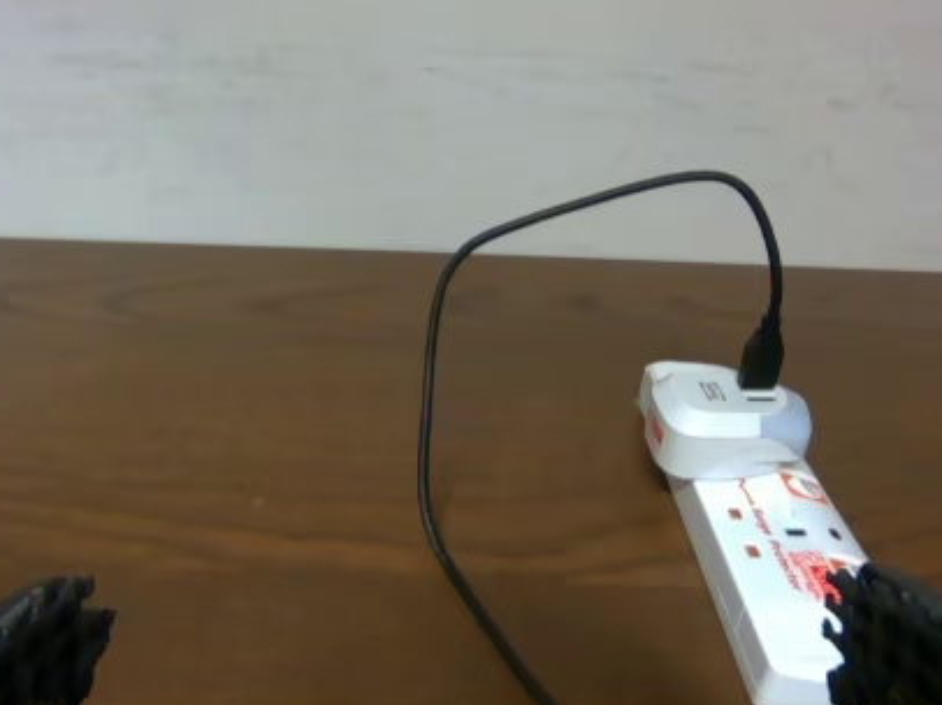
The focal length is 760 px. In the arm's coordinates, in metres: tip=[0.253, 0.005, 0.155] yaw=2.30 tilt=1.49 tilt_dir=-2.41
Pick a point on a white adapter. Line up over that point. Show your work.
White adapter: at (725, 432)
Where the gripper would land: below the picture
Error right in the picture ≈ 0.122 m
Error up in the picture ≈ 0.214 m
Picture right, in the arm's axes = (cos(yaw), sin(yaw)) = (cos(2.30), sin(2.30)) = (-0.666, 0.746)
Picture up, in the arm's axes = (-sin(yaw), cos(yaw)) = (-0.746, -0.666)
Move = error right * picture right + error up * picture up = 0.122 * (-0.666, 0.746) + 0.214 * (-0.746, -0.666) = (-0.241, -0.052) m
Target = tip + move = (0.253, 0.005) + (-0.241, -0.052) = (0.012, -0.047) m
Length of the move = sqrt((-0.241)^2 + (-0.052)^2) = 0.247 m
Lined up before the move (within 0.02 m)? 0.247 >= 0.02, so no
